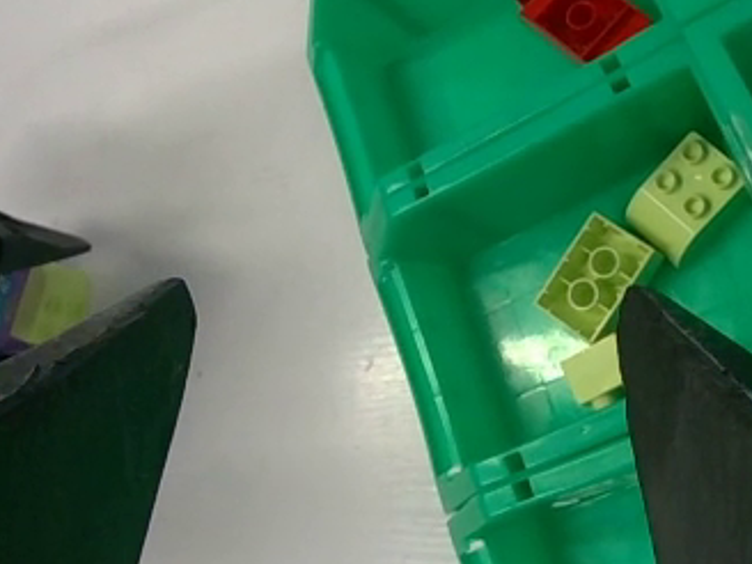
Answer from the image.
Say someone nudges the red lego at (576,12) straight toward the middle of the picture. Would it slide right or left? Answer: left
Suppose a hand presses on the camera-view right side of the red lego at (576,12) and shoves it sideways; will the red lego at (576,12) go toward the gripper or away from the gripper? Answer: toward the gripper
